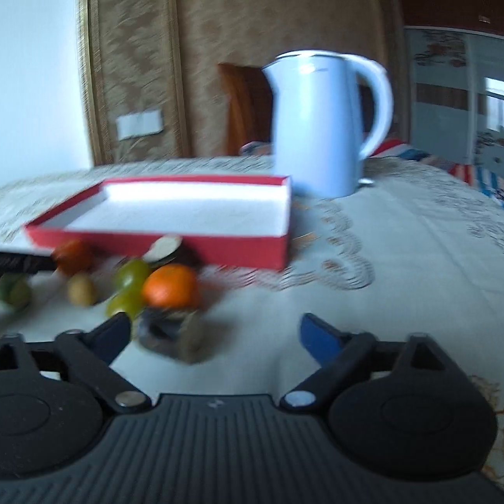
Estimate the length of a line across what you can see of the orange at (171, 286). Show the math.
Actual size ≈ 4.0 cm
Endpoints: (142, 286), (197, 286)
Size in pixels = 197 − 142 = 55 px
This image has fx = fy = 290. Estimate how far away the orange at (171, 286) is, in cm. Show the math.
Depth = focal length × actual size / size in pixels = 290 × 4.0 / 55 = 21.1 cm
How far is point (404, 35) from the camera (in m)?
2.12
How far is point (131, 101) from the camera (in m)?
1.01
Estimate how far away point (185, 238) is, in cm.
25.9
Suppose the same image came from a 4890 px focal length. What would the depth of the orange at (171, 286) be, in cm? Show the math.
Depth = focal length × actual size / size in pixels = 4890 × 4.0 / 55 = 355.6 cm
